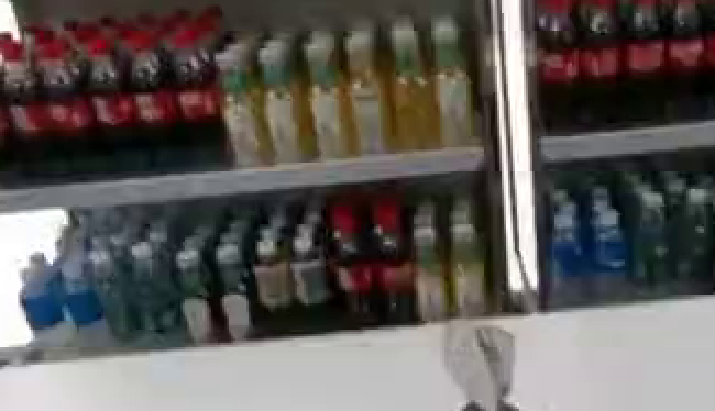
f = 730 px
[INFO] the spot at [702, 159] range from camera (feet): 4.5
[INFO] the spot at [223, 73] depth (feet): 4.2
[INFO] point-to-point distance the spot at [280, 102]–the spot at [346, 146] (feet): 0.4
